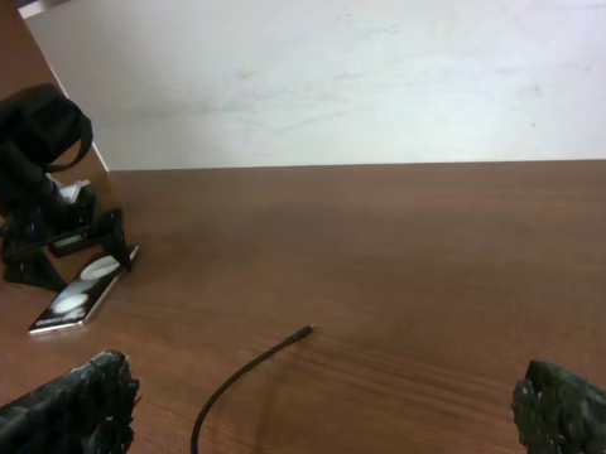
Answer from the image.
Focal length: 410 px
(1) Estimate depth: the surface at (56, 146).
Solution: The depth is 454 millimetres.
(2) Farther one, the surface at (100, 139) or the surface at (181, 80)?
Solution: The surface at (100, 139) is the farther one.
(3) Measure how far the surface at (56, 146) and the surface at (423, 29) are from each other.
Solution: Somewhere around 470 millimetres.
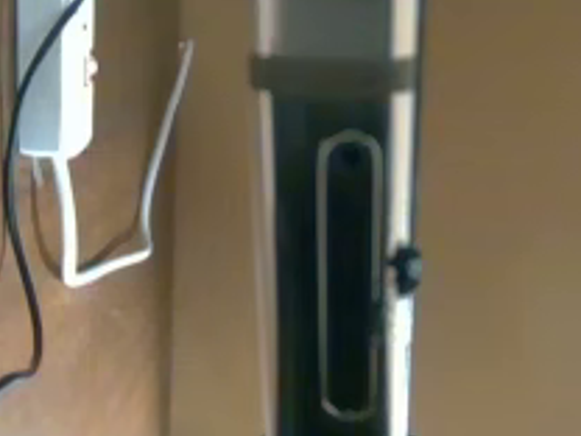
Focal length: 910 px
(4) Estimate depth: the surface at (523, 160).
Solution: The depth is 851 millimetres.
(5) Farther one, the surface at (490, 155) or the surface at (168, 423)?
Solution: The surface at (168, 423) is the farther one.
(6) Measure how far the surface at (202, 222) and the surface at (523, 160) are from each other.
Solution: Somewhere around 323 millimetres.
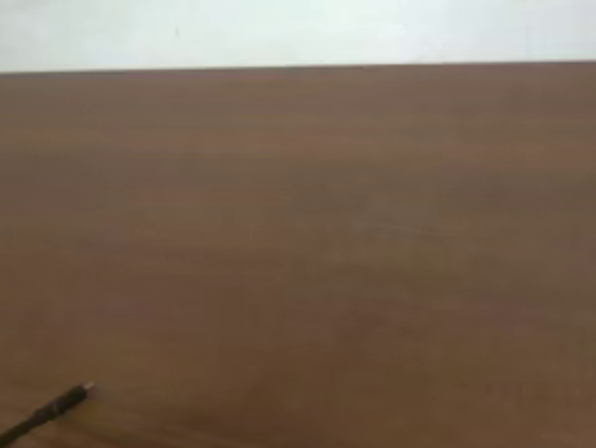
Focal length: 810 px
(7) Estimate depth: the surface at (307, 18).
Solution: The depth is 638 millimetres.
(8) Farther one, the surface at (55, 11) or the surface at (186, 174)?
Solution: The surface at (55, 11) is the farther one.
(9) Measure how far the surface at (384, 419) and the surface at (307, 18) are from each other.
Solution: Somewhere around 385 millimetres.
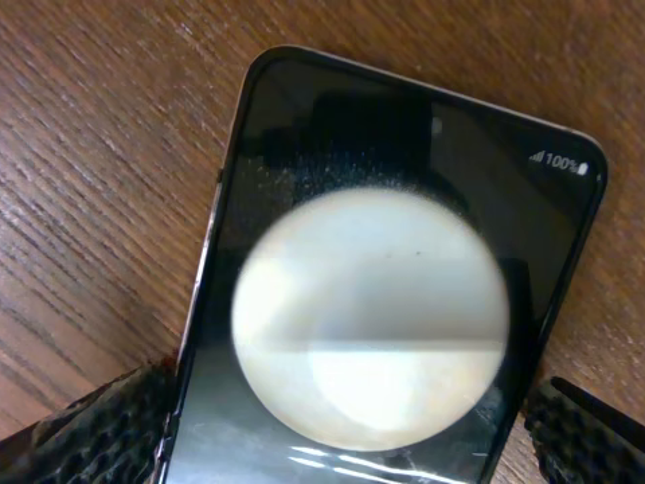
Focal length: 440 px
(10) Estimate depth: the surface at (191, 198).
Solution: The depth is 98 millimetres.
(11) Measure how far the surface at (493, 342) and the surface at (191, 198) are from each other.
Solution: Somewhere around 72 millimetres.
